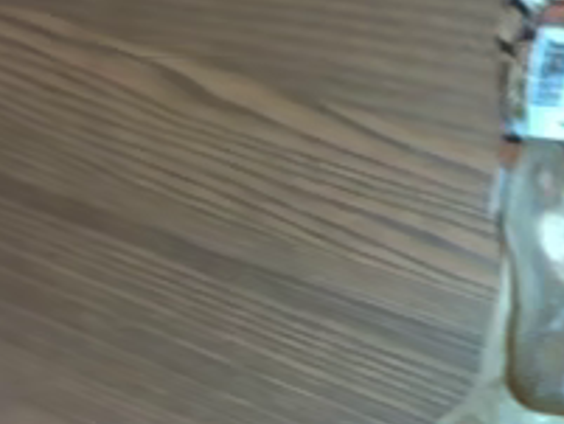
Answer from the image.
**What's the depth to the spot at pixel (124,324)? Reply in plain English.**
The spot at pixel (124,324) has a depth from the camera of 41.3 centimeters.

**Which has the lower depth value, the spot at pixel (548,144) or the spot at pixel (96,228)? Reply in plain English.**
Between the spot at pixel (548,144) and the spot at pixel (96,228), the one more in the foreground is the spot at pixel (548,144).

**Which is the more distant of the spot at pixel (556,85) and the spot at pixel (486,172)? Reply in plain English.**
Ranking the spot at pixel (556,85) and the spot at pixel (486,172) by depth, the farther comes out as the spot at pixel (486,172).

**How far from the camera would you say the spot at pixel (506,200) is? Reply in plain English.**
The camera depth at the spot at pixel (506,200) is 33.0 centimeters.

